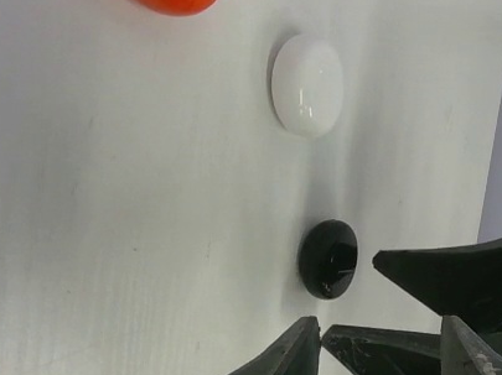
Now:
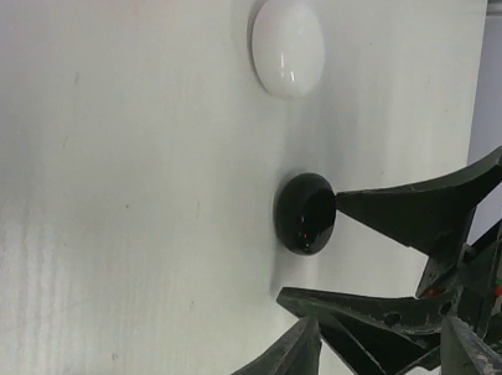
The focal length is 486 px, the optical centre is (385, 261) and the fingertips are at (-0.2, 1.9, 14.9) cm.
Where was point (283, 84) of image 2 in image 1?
[302, 122]
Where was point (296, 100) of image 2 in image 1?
[315, 138]
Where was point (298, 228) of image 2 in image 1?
[318, 273]
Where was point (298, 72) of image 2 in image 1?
[317, 109]
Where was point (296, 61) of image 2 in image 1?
[316, 98]
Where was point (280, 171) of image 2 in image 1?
[300, 213]
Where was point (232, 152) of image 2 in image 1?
[250, 195]
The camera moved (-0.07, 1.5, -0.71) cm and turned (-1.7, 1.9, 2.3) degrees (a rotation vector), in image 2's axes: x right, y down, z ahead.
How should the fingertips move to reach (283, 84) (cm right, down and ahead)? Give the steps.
Match in image 1: (302, 122)
Lens distortion: small
Corrected for the turn = (302, 122) rotated by (1.7, -1.9, -2.3) degrees = (279, 109)
Parallax in y = 109 - 84 = 25 px
Pixels from centre = 109 - 261 = -152 px
Depth = (focal length * move down - pixels from centre * move ahead) / parallax = (486 * 1.5 - (-152) * (-0.71)) / 25 = (729 - 107.92) / 25 = 621.08 / 25 = 24.8 cm
Right of the camera = (x - centre x) * depth / focal length = (283 - 385) * 24.8 / 486 = -5.2 cm
Down from the camera = (y - centre y) * depth / focal length = (84 - 261) * 24.8 / 486 = -9.0 cm
Offset = (right, down, depth) - fingertips = (-5.2, -9.0, 24.8) - (-0.2, 1.9, 14.9) = (-5.0, -10.9, 9.9) cm
Would the fingertips close on that exact spot? no
